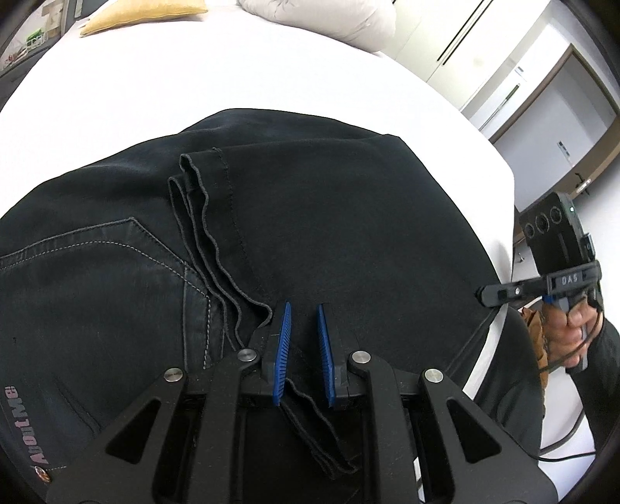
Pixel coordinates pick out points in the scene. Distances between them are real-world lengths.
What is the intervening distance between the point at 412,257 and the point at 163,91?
1.099 ft

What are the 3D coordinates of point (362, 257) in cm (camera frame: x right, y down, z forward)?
(3.8, 0.3, 15.9)

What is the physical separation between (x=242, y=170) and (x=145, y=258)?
85 millimetres

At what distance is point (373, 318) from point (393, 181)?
13.1 cm

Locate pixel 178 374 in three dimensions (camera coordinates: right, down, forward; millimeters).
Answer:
(-46, 44, 70)

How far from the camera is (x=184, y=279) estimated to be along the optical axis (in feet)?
0.387

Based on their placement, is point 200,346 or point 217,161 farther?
point 217,161

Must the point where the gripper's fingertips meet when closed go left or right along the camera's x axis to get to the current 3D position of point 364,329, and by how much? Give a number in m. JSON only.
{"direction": "right", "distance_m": 0.035}

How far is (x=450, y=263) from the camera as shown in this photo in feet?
0.615

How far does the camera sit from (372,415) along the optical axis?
0.055 metres

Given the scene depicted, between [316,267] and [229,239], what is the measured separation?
5.4cm

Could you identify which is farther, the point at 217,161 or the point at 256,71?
the point at 256,71

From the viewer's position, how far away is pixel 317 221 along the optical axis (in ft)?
0.518

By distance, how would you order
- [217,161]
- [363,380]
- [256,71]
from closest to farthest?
[363,380]
[217,161]
[256,71]

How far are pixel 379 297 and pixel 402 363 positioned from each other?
0.046 m

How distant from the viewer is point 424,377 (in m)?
0.071

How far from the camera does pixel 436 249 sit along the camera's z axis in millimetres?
189

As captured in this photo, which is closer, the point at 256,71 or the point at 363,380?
the point at 363,380

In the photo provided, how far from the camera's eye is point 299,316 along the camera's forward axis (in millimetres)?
128

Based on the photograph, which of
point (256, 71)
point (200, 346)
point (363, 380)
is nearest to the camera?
point (363, 380)

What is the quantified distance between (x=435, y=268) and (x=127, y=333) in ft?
0.716

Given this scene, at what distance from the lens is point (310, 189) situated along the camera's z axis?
0.547ft

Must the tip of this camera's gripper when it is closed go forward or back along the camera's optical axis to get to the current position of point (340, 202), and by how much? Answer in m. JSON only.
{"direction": "forward", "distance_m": 0.041}

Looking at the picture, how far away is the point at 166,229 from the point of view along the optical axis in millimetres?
126

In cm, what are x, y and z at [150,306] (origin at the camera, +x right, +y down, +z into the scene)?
(-8.0, 2.7, 10.3)

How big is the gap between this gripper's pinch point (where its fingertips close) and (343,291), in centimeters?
2.9

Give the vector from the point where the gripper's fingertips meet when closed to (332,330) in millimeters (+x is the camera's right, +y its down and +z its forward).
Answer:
(12, 0, -28)
